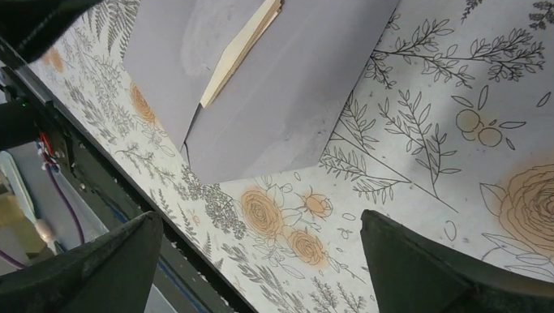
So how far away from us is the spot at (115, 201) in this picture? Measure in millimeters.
Estimated at 443mm.

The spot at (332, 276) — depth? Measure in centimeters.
Depth: 23.2cm.

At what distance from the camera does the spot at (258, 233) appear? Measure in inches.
10.6in or so.

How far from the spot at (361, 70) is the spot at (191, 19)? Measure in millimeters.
117mm or so.

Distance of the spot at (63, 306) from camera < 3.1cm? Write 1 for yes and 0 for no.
0

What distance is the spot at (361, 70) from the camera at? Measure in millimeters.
The spot at (361, 70) sits about 168mm away.

